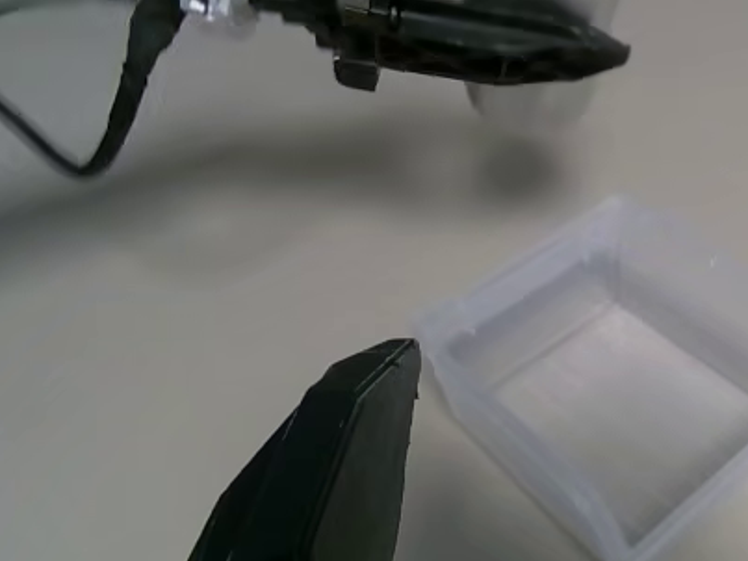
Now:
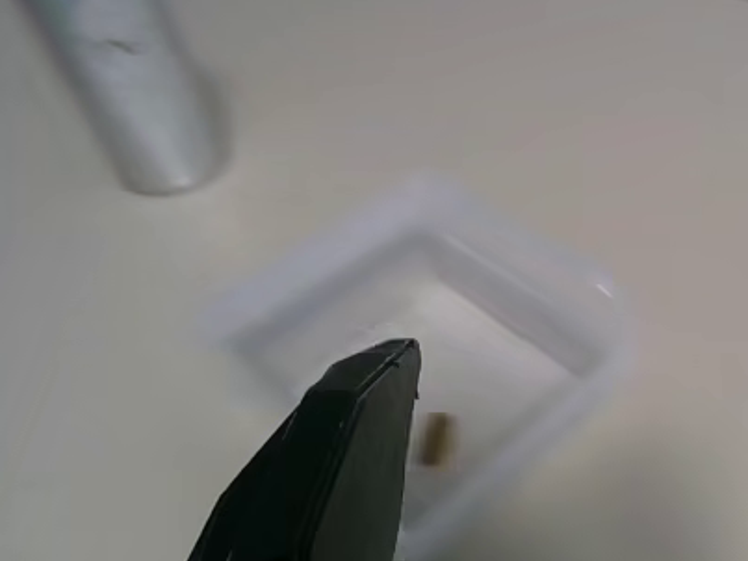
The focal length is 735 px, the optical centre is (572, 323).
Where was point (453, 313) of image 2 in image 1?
[636, 337]
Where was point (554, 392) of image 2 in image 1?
[743, 424]
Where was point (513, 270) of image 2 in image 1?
[694, 295]
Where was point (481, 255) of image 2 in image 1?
[661, 279]
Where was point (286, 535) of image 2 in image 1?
on the gripper
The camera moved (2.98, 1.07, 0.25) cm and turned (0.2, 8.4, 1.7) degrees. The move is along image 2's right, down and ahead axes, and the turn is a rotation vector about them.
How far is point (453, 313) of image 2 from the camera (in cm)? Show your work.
Match in image 1: (636, 337)
Lens distortion: small
Without the rotation = (636, 337) rotated by (-0.2, -8.4, -1.7) degrees = (528, 339)
Parallax in x = 528 - 453 = 75 px
Pixels from centre = 528 - 572 = -44 px
Depth = (focal length * move right - pixels from centre * move ahead) / parallax = (735 * 2.98 - (-44) * 0.25) / 75 = (2190.3 - (-11)) / 75 = 2201.3 / 75 = 29.4 cm
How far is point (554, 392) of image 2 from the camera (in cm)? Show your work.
Match in image 1: (743, 424)
Lens distortion: small
Without the rotation = (743, 424) rotated by (-0.2, -8.4, -1.7) degrees = (635, 421)
Parallax in x = 635 - 554 = 81 px
Pixels from centre = 635 - 572 = 63 px
Depth = (focal length * move right - pixels from centre * move ahead) / parallax = (735 * 2.98 - 63 * 0.25) / 81 = (2190.3 - 15.75) / 81 = 2174.55 / 81 = 26.8 cm
